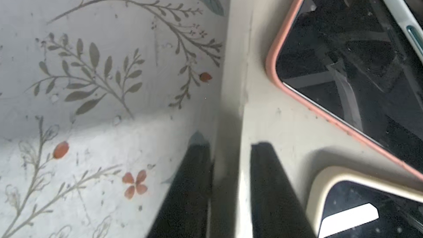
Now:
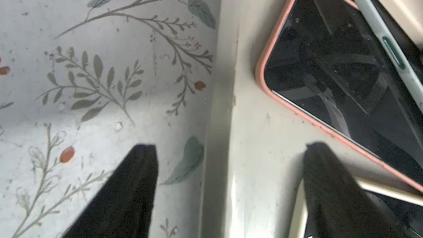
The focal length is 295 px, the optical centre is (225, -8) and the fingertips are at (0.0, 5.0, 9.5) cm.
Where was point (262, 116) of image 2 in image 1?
[272, 111]
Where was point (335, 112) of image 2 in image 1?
[351, 108]
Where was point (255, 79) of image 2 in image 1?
[266, 71]
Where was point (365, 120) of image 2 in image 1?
[383, 114]
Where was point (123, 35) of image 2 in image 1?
[121, 22]
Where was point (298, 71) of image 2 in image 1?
[313, 63]
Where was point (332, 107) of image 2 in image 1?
[348, 103]
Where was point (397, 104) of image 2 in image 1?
[415, 97]
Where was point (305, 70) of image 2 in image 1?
[320, 62]
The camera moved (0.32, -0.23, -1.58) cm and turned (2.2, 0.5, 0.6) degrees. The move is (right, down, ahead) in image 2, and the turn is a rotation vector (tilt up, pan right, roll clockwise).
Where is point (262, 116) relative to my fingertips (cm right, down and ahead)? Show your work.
In image 1: (272, 111)
Lens distortion: small
Without the rotation = (272, 111) rotated by (-2.2, -0.5, -0.6) degrees = (271, 124)
Shift in x = 271 - 262 = 9 px, too small to triangulate
Depth: about 17.0 cm
Right of the camera: about 2.1 cm
Down from the camera: about 6.7 cm
From the fingertips = (right, down, depth) - fingertips = (2.1, 6.7, 17.0) - (0.0, 5.0, 9.5) = (2.1, 1.7, 7.5) cm
Between the fingers? no
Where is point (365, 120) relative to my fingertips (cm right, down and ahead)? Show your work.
In image 1: (383, 114)
Lens distortion: small
Without the rotation = (383, 114) rotated by (-2.2, -0.5, -0.6) degrees = (384, 125)
Shift in x = 384 - 365 = 19 px
Pixels from centre = 384 - 225 = 159 px
Depth = (focal length * move right - pixels from centre * move ahead) / shift = (295 * 0.32 - 159 * (-1.58)) / 19 = (94.4 - (-251.22)) / 19 = 345.62 / 19 = 18.2 cm
Right of the camera: about 8.6 cm
Down from the camera: about 7.4 cm
From the fingertips = (right, down, depth) - fingertips = (8.6, 7.4, 18.2) - (0.0, 5.0, 9.5) = (8.6, 2.4, 8.7) cm
Between the fingers? no
